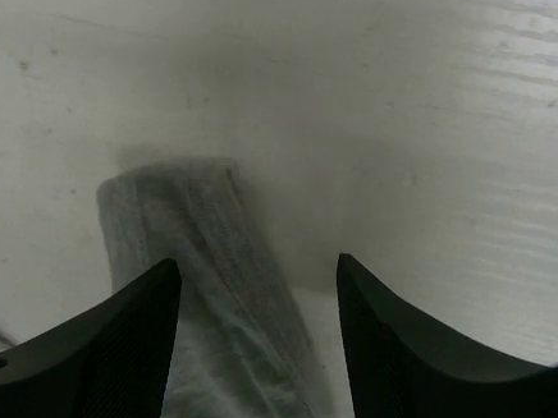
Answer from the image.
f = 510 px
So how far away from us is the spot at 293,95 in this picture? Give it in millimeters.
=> about 143 millimeters
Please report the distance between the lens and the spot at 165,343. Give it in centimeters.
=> about 13.0 centimeters
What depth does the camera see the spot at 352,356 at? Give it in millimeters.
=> about 123 millimeters
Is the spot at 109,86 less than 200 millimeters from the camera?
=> yes
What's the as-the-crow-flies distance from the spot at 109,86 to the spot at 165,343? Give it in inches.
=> about 3.2 inches
